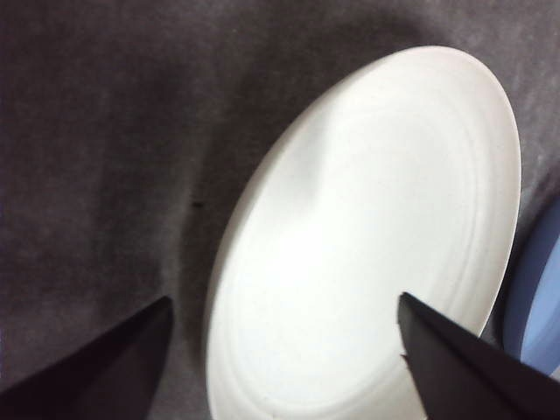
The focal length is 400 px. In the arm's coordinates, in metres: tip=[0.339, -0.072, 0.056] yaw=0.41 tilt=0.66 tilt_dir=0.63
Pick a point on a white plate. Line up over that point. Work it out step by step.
White plate: pixel (375, 220)
Where the gripper would land: (238, 275)
Gap right in the image ≈ 0.080 m
Gap up in the image ≈ 0.009 m
Image right, in the arm's axes = (cos(yaw), sin(yaw)) = (cos(0.41), sin(0.41)) = (0.917, 0.399)
Image up, in the arm's axes = (-sin(yaw), cos(yaw)) = (-0.399, 0.917)
Move = gap right × image right + gap up × image up = 0.080 × (0.917, 0.399) + 0.009 × (-0.399, 0.917) = (0.070, 0.040) m
Goal = tip + move = (0.339, -0.072) + (0.070, 0.040) = (0.409, -0.032) m
Length of the move = √(0.070² + 0.040²) = 0.081 m
Lined up before the move (within 0.02 m)? 0.081 ≥ 0.02, so no
